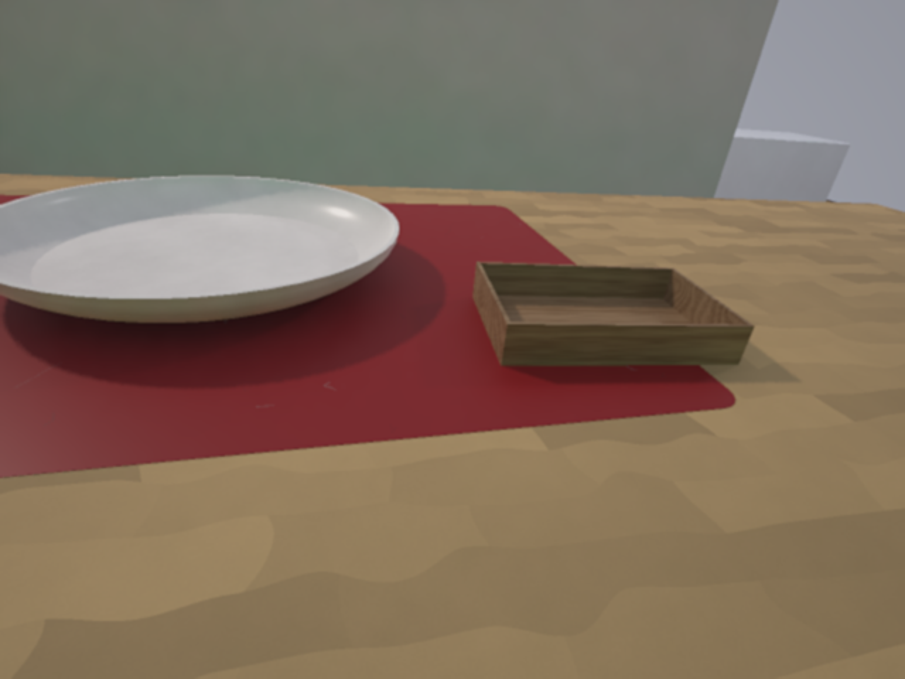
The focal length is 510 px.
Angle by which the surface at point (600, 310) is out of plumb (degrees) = 90
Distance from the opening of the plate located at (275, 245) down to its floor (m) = 0.02
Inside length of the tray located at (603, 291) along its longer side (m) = 0.11
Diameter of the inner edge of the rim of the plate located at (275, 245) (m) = 0.21
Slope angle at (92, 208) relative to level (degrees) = 41
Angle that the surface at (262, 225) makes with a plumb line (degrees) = 90
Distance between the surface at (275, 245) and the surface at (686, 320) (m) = 0.25
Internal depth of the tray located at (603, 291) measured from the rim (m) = 0.02
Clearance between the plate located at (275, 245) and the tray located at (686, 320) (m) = 0.05
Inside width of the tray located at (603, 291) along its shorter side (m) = 0.07
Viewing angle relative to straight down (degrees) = 61
